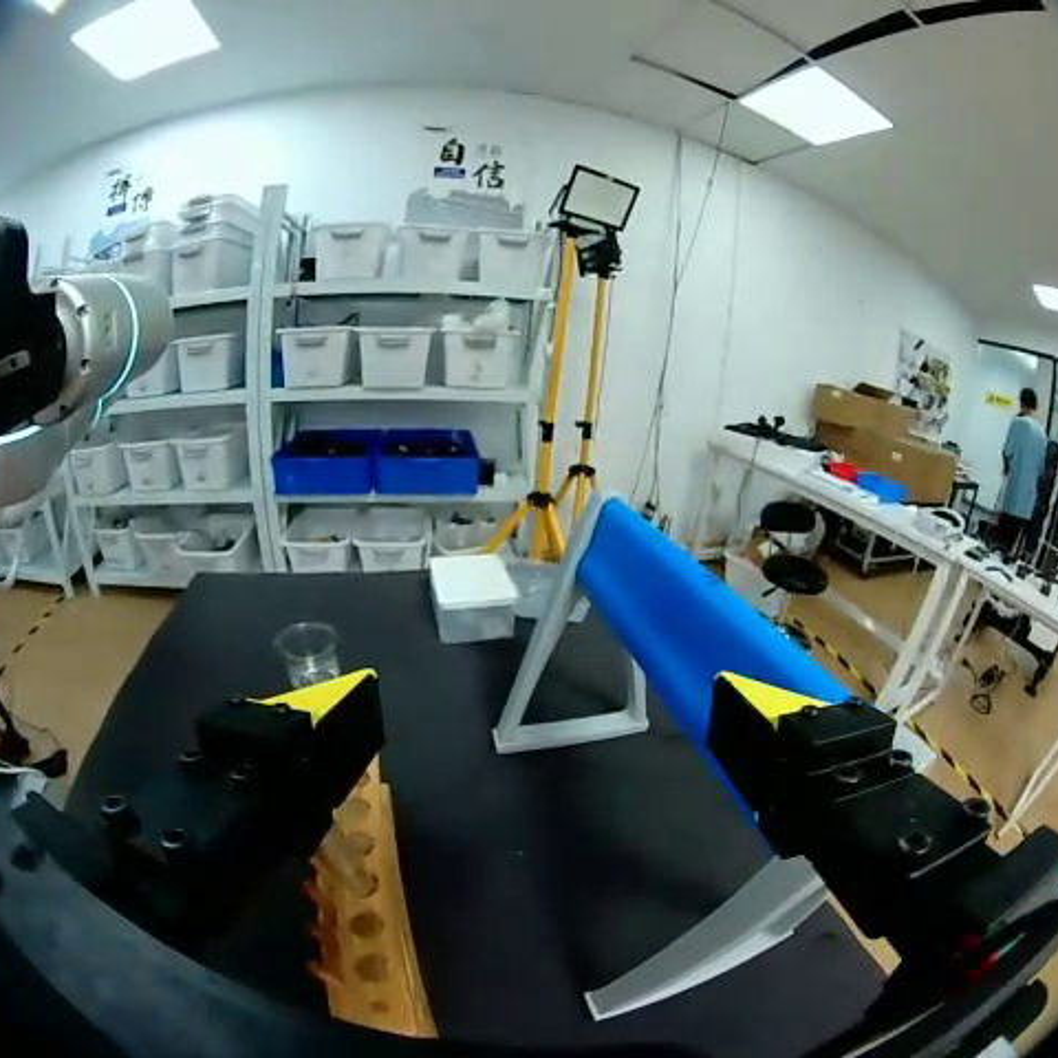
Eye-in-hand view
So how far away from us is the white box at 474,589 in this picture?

Around 59.7 centimetres.

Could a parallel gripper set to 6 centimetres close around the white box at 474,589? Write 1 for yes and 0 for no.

0

